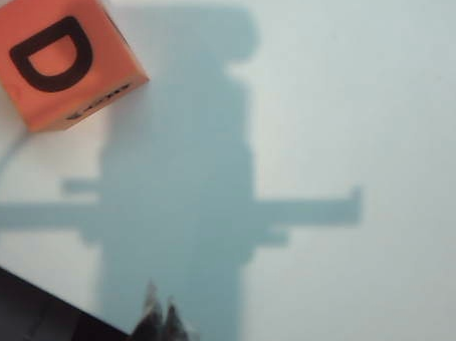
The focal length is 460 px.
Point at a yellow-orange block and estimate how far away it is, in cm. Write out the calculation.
Pixel: (60, 57)
Endpoints: (4, 87), (112, 21)
Apparent size = √((112 - 4)² + (87 - 21)²) = 127 px
True size ≈ 5.1 cm
Depth = focal length × true size / apparent size = 460 × 5.1 / 127 = 18.5 cm
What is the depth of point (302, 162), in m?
0.24
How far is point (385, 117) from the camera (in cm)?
24.4
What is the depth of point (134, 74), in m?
0.19
